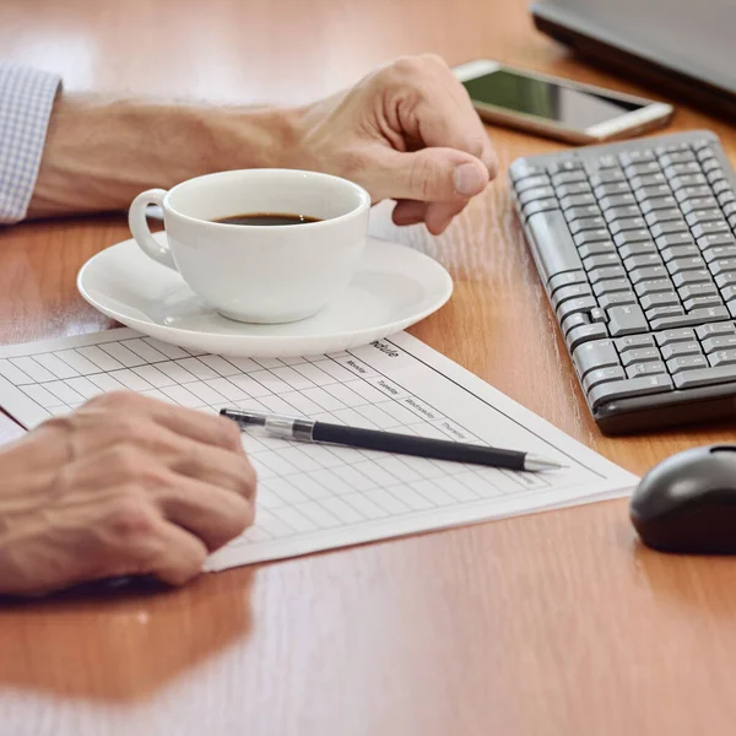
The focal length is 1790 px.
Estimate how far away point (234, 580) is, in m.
0.61
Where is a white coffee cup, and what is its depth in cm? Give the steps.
Location: (259, 250)
Endpoints: (131, 231), (362, 245)
Size in pixels = √((362 - 131)² + (245 - 231)²) = 231 px
Actual size ≈ 9.7 cm
Distance from the camera = focal length · actual size / size in pixels = 1790 · 9.7 / 231 = 75.2 cm
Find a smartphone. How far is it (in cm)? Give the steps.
Location: (557, 103)
Endpoints: (456, 76), (665, 123)
Size in pixels = √((665 - 456)² + (123 - 76)²) = 214 px
Actual size ≈ 12.4 cm
Distance from the camera = focal length · actual size / size in pixels = 1790 · 12.4 / 214 = 103.7 cm
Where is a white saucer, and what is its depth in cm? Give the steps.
Location: (331, 329)
Endpoints: (81, 292), (442, 303)
Size in pixels = √((442 - 81)² + (303 - 292)²) = 361 px
Actual size ≈ 15.7 cm
Distance from the camera = focal length · actual size / size in pixels = 1790 · 15.7 / 361 = 77.8 cm
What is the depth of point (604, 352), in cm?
71.2
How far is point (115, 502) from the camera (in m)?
0.59
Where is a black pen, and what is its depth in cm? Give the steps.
Location: (387, 440)
Endpoints: (220, 411), (561, 465)
Size in pixels = √((561 - 220)² + (465 - 411)²) = 345 px
Actual size ≈ 12.9 cm
Distance from the camera = focal length · actual size / size in pixels = 1790 · 12.9 / 345 = 66.9 cm
